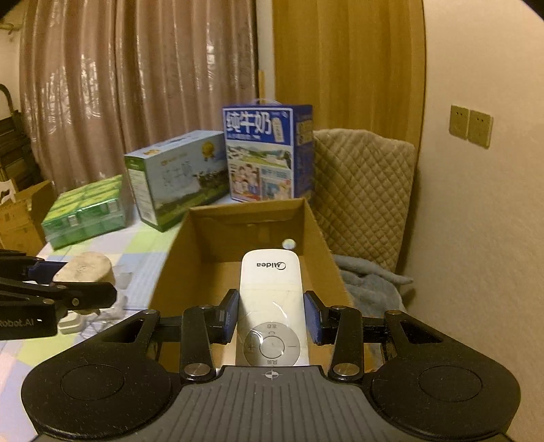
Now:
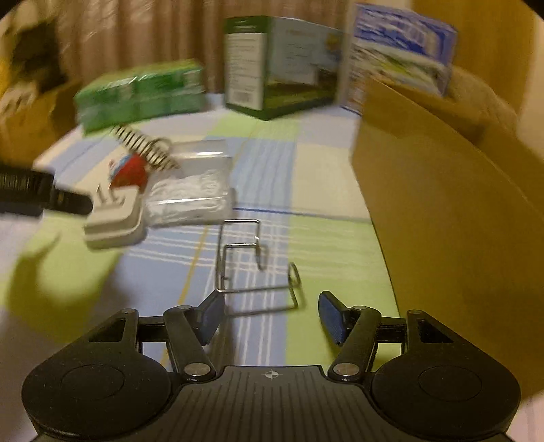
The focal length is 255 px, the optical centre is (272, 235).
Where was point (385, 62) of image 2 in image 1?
[248, 155]
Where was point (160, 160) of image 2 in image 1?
hidden
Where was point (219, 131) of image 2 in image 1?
[131, 248]
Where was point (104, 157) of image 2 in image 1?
hidden
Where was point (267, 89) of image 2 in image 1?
[157, 211]
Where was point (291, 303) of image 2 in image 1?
hidden
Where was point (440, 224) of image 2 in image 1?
hidden
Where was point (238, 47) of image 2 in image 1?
[135, 180]
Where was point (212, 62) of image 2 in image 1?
hidden
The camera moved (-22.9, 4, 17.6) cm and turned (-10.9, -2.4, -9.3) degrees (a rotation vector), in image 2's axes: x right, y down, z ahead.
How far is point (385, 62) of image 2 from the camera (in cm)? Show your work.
In image 1: (248, 155)
Lens distortion: too large to triangulate
Depth ≈ 40.4 cm
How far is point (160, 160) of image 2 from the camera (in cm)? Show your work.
In image 1: hidden, so can't triangulate
Depth ≈ 25.4 cm
